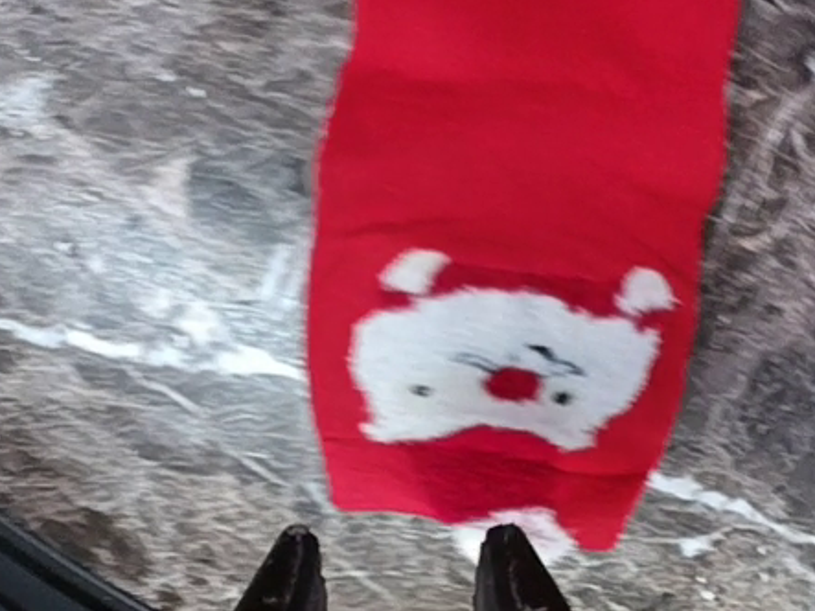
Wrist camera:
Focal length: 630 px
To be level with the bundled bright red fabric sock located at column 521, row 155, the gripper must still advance 6.7 cm.
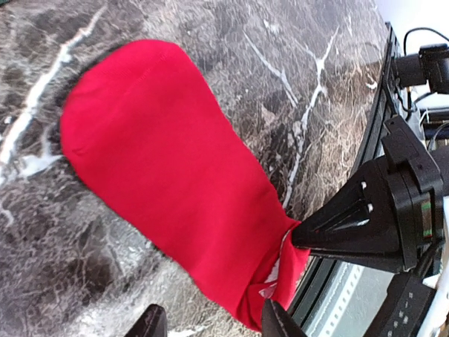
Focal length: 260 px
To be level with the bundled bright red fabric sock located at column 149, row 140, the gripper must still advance 5.5 cm.
